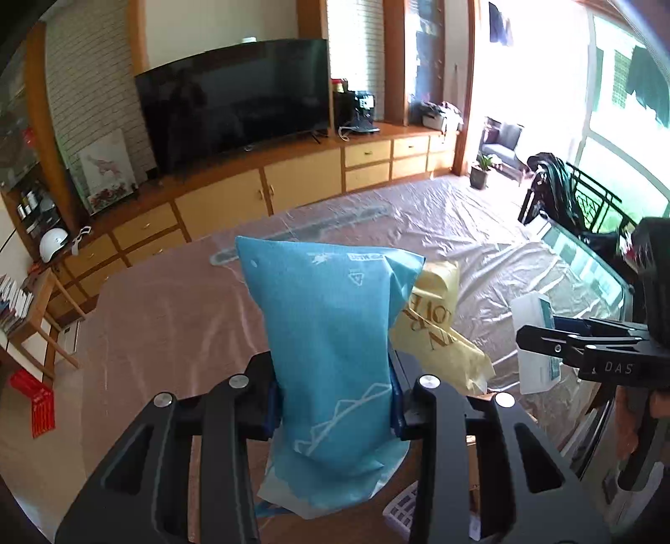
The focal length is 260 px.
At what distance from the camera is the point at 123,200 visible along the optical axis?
1.261 metres

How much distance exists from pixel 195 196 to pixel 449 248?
1.440 metres

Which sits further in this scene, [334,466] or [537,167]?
[537,167]

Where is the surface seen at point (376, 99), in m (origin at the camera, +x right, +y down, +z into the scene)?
(0.414, -1.640, 1.995)

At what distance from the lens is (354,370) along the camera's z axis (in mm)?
73

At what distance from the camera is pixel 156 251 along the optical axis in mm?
1349

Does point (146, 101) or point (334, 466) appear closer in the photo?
point (334, 466)

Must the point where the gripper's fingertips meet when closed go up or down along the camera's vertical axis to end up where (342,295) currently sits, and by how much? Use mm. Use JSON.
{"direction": "up", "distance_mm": 28}

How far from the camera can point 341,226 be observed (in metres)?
0.348

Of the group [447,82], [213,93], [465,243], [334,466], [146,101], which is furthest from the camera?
[447,82]

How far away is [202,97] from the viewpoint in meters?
1.103

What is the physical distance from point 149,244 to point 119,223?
0.812 ft

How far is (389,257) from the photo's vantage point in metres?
0.091

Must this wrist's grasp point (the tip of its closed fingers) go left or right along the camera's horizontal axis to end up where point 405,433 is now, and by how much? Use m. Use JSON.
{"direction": "right", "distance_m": 0.021}

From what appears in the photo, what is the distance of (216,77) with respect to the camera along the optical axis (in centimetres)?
106.1

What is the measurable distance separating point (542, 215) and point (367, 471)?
4.027 feet

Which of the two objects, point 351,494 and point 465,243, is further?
point 465,243

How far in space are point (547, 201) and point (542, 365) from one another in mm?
1860

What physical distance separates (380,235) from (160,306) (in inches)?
11.53

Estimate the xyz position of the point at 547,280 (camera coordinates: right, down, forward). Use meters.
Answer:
(0.294, 0.008, 0.262)

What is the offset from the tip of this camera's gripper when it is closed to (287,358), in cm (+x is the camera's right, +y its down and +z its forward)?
(-1.3, -0.9, -5.7)

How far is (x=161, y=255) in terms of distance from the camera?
324 mm

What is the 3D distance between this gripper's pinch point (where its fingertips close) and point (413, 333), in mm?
68

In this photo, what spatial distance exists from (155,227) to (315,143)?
1.162m

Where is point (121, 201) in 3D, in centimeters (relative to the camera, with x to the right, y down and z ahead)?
(-142.8, -48.9, 125.4)

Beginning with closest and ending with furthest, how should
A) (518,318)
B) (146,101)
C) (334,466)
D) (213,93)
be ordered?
(334,466) → (518,318) → (146,101) → (213,93)

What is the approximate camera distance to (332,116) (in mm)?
1606
